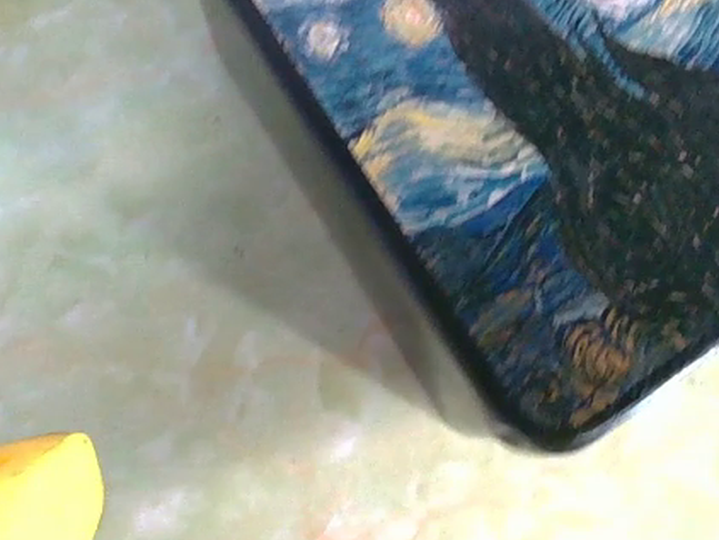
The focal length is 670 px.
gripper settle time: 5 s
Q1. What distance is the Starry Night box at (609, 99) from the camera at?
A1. 14.8 cm

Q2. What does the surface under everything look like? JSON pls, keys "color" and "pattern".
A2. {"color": "pale green and cream", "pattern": "mottled, marble-like"}

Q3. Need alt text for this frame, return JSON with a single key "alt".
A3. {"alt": "Rounded corner of a dark-edged object printed with a Starry Night style painting, on a pale mottled surface, with a yellow tip at the lower left"}

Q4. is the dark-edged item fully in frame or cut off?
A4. cut off

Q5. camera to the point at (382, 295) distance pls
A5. 22.3 cm

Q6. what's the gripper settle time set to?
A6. The gripper settle time is 5 s.

